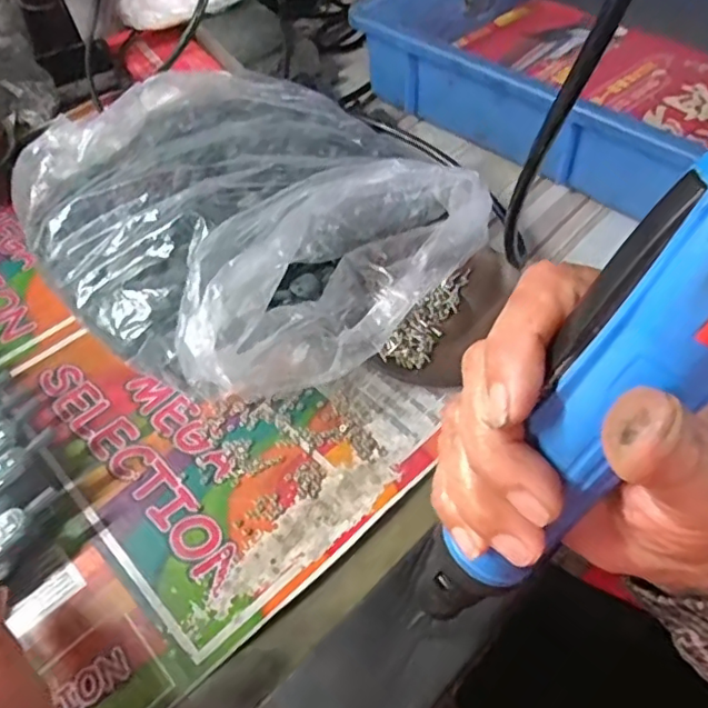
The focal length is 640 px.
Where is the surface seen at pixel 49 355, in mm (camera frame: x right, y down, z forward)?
(-188, 1, 396)

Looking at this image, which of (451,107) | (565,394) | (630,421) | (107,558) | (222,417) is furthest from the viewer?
(451,107)

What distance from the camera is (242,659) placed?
282 mm

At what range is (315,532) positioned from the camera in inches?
12.55

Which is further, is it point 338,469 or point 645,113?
point 645,113

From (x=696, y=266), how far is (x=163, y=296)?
310mm

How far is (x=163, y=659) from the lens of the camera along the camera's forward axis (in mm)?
283

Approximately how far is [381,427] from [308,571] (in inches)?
3.53

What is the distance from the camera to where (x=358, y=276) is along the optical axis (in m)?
0.396

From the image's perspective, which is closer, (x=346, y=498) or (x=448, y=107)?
(x=346, y=498)

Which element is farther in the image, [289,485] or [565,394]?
[289,485]

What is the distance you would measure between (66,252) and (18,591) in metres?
0.209

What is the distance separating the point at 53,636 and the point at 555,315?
26.9 centimetres

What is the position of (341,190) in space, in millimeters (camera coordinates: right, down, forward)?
(-8, -105, 407)

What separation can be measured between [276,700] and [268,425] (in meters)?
0.140

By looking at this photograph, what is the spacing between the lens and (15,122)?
0.545 metres

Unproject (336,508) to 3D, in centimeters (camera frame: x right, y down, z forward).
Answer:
(-0.9, 7.9, 32.6)

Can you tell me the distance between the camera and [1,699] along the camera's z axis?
0.205 meters

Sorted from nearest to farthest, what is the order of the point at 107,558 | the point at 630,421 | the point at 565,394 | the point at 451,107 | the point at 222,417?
the point at 630,421 → the point at 565,394 → the point at 107,558 → the point at 222,417 → the point at 451,107

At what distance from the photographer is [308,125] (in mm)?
458

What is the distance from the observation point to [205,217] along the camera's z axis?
0.391m

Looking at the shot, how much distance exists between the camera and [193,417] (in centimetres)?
36.7

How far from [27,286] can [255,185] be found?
0.571 feet
